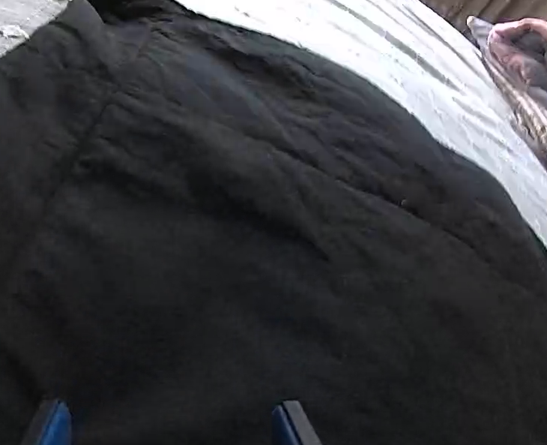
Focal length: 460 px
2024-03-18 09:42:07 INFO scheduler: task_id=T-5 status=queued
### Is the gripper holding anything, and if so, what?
The gripper doesn't appear to be holding anything, as its fingers are apart over the black fabric.

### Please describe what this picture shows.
A large piece of black fabric, likely a garment, is spread over a pale wrinkled sheet, with a pinkish bundle of cloth at the upper right and two blue-tipped gripper fingers at the bottom edge.

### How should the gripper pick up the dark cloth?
Pinch a fold and lift gently.

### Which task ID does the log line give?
The log line gives the task ID T-5.

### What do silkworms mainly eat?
Silkworms mainly eat mulberry leaves.

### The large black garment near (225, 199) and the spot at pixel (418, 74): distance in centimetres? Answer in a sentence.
The distance of the large black garment near (225, 199) from the spot at pixel (418, 74) is about 54.4 cm.

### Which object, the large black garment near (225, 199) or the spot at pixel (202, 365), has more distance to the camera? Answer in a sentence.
In this photo, of the large black garment near (225, 199) and the spot at pixel (202, 365), the more distant one is the large black garment near (225, 199).

